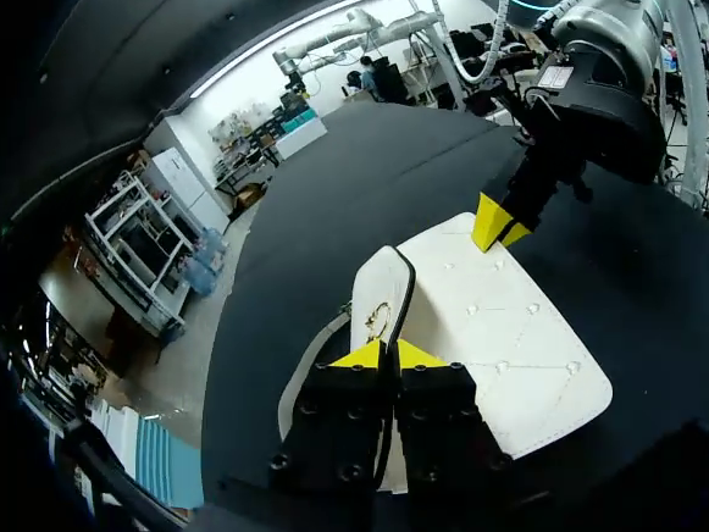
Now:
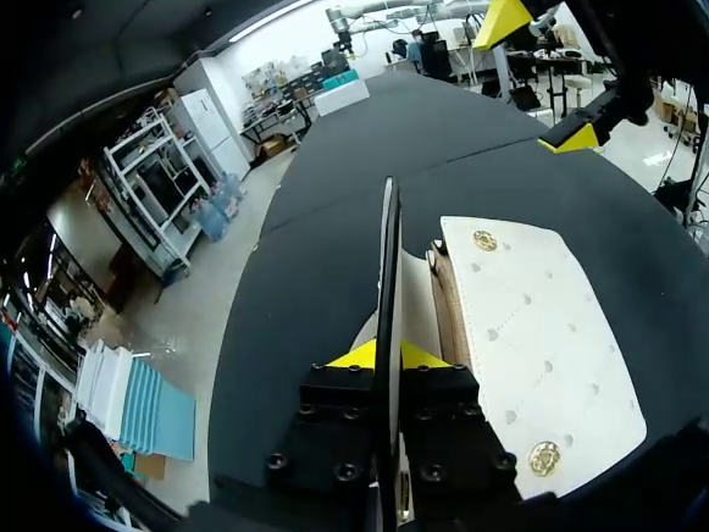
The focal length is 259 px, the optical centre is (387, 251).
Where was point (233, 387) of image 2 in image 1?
[222, 419]
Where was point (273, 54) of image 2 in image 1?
[235, 105]
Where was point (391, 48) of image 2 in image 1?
[345, 81]
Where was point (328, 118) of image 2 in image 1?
[291, 159]
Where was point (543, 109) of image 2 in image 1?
[499, 110]
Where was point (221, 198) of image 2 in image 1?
[205, 253]
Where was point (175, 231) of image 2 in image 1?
[165, 291]
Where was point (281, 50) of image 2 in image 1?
[241, 100]
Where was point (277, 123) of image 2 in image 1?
[249, 173]
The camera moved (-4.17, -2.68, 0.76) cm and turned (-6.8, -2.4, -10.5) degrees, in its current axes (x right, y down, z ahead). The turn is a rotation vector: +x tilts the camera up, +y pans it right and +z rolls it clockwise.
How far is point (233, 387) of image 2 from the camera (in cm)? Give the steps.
Same point in image 1: (222, 419)
Lens distortion: too large to triangulate
Depth ~ 25.8 cm
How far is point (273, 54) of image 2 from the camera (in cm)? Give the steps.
Same point in image 1: (235, 105)
Lens distortion: too large to triangulate
Depth ~ 393.9 cm
